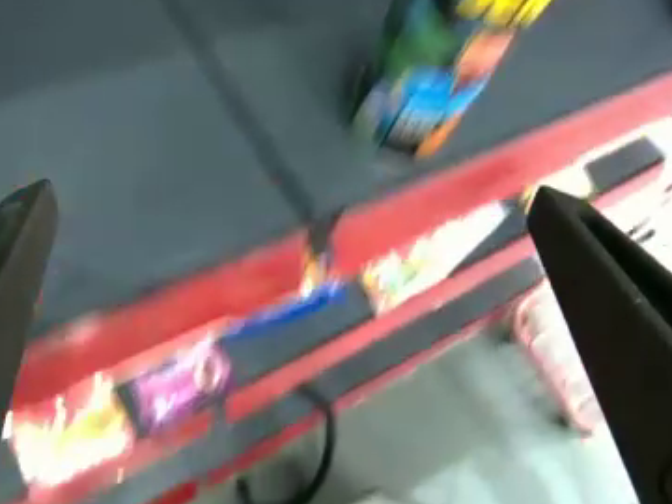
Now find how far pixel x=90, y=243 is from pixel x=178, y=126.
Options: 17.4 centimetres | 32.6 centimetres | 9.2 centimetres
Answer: 9.2 centimetres
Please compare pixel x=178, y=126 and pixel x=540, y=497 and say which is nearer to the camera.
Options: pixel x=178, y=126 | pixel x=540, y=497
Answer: pixel x=178, y=126
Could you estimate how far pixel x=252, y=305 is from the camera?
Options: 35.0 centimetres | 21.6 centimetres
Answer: 35.0 centimetres
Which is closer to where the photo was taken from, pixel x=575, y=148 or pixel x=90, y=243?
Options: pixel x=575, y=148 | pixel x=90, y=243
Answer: pixel x=90, y=243
